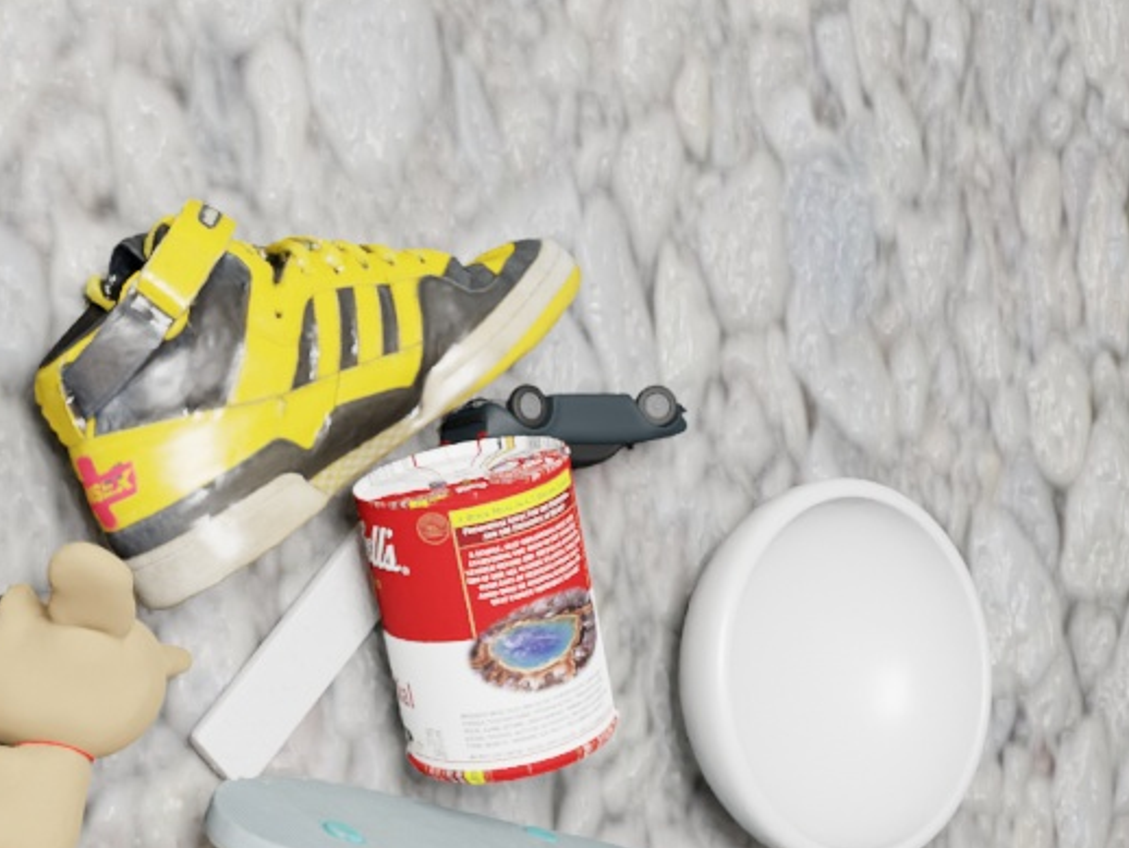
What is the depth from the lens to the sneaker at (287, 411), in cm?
76.7
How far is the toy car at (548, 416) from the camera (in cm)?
86.0
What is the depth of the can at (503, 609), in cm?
79.7
